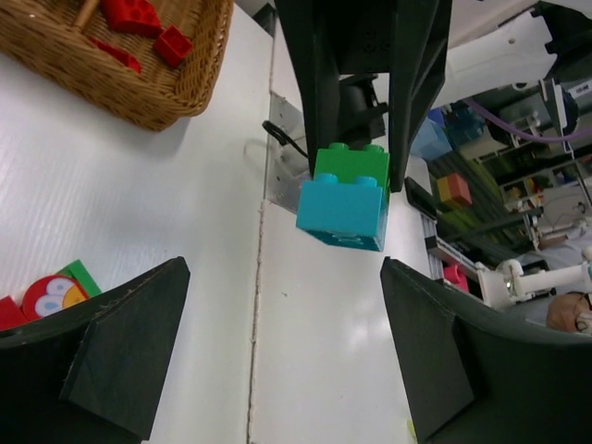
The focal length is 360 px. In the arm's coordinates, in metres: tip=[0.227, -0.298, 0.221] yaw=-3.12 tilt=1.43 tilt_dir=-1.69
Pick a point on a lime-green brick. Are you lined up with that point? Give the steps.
Lime-green brick: pixel (339, 161)
Where the gripper would land, going straight down: (96, 343)
Gap right in the image ≈ 0.009 m
Gap up in the image ≈ 0.045 m
Image right, in the arm's axes = (cos(yaw), sin(yaw)) = (cos(-3.12), sin(-3.12)) = (-1.000, -0.022)
Image up, in the arm's axes = (-sin(yaw), cos(yaw)) = (0.022, -1.000)
Move = gap right * image right + gap up * image up = 0.009 * (-1.000, -0.022) + 0.045 * (0.022, -1.000) = (-0.008, -0.045) m
Target = tip + move = (0.227, -0.298) + (-0.008, -0.045) = (0.219, -0.343) m
Length of the move = sqrt((-0.008)^2 + (-0.045)^2) = 0.046 m
Lined up (within 0.02 m)? 0.046 >= 0.02, so no
